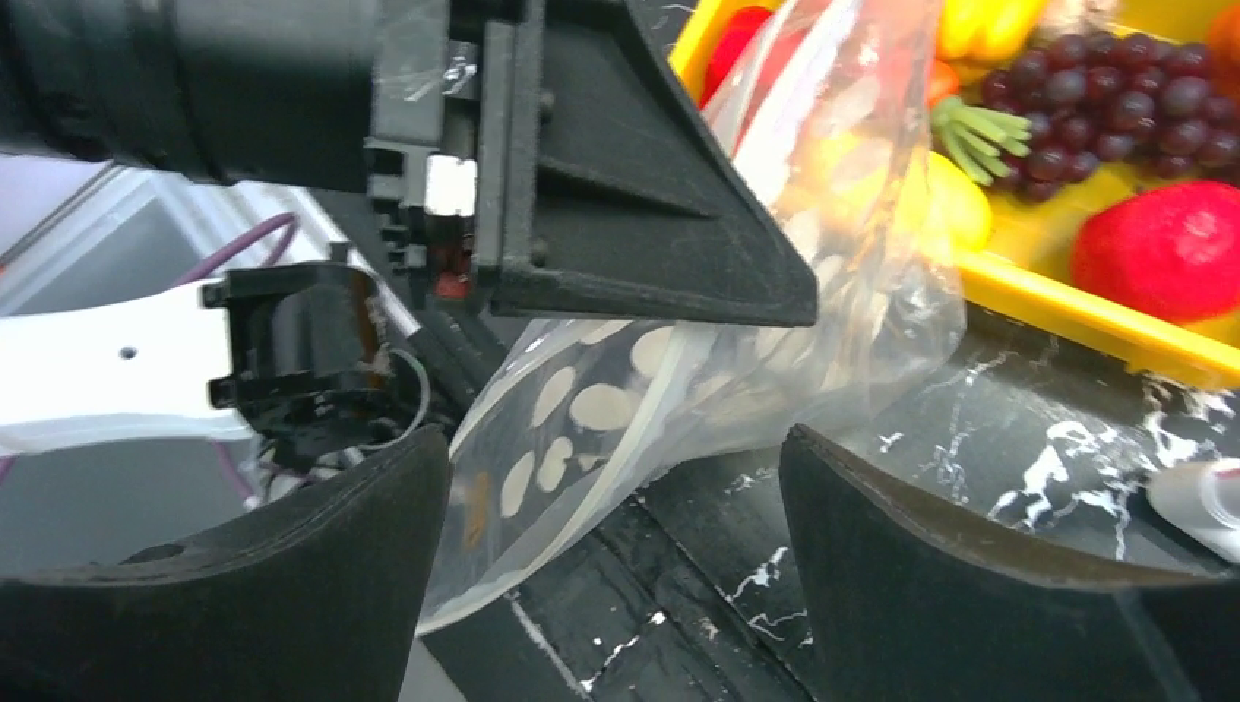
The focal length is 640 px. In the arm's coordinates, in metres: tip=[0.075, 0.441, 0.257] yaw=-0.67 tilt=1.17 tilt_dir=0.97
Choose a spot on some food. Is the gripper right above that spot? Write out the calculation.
Food: pixel (1155, 255)
Where the gripper would land: (678, 505)
Offset right in the image ≈ 0.243 m
Offset up in the image ≈ 0.110 m
Image right, in the arm's axes = (cos(yaw), sin(yaw)) = (cos(-0.67), sin(-0.67)) = (0.784, -0.621)
Image up, in the arm's axes = (-sin(yaw), cos(yaw)) = (0.621, 0.784)
Move = offset right * image right + offset up * image up = 0.243 * (0.784, -0.621) + 0.110 * (0.621, 0.784) = (0.259, -0.065) m
Target = tip + move = (0.075, 0.441) + (0.259, -0.065) = (0.334, 0.376) m
Length of the move = sqrt(0.259^2 + (-0.065)^2) = 0.267 m
Lined up (within 0.02 m)? 0.267 >= 0.02, so no
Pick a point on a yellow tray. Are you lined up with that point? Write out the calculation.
Yellow tray: pixel (1014, 274)
Where the gripper would land: (678, 505)
Offset right in the image ≈ 0.180 m
Offset up in the image ≈ 0.107 m
Image right, in the arm's axes = (cos(yaw), sin(yaw)) = (cos(-0.67), sin(-0.67)) = (0.784, -0.621)
Image up, in the arm's axes = (-sin(yaw), cos(yaw)) = (0.621, 0.784)
Move = offset right * image right + offset up * image up = 0.180 * (0.784, -0.621) + 0.107 * (0.621, 0.784) = (0.208, -0.028) m
Target = tip + move = (0.075, 0.441) + (0.208, -0.028) = (0.283, 0.413) m
Length of the move = sqrt(0.208^2 + (-0.028)^2) = 0.210 m
Lined up (within 0.02 m)? 0.210 >= 0.02, so no
